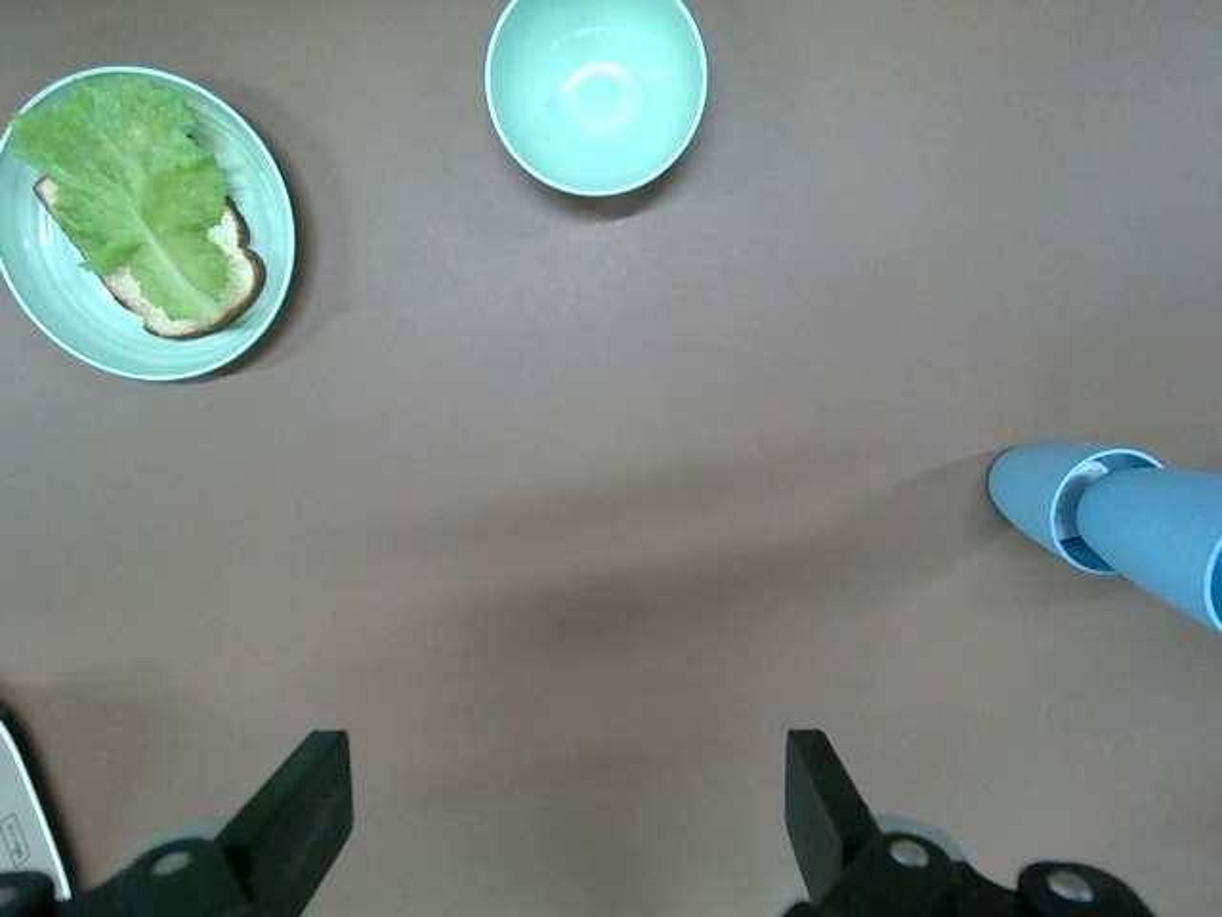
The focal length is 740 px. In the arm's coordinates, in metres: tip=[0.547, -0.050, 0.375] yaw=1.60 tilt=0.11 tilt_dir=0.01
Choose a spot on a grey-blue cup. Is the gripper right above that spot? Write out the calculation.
Grey-blue cup: pixel (1041, 478)
Going straight down, the gripper lands at: (603, 448)
Offset right in the picture: about 0.279 m
Offset up in the picture: about -0.012 m
Picture right, in the arm's axes = (cos(yaw), sin(yaw)) = (cos(1.60), sin(1.60)) = (-0.029, 1.000)
Picture up, in the arm's axes = (-sin(yaw), cos(yaw)) = (-1.000, -0.029)
Move = offset right * picture right + offset up * picture up = 0.279 * (-0.029, 1.000) + (-0.012) * (-1.000, -0.029) = (0.004, 0.279) m
New position = tip + move = (0.547, -0.050) + (0.004, 0.279) = (0.551, 0.229) m
Distance to move = sqrt(0.004^2 + 0.279^2) = 0.279 m
Lined up (within 0.02 m)? 0.279 >= 0.02, so no
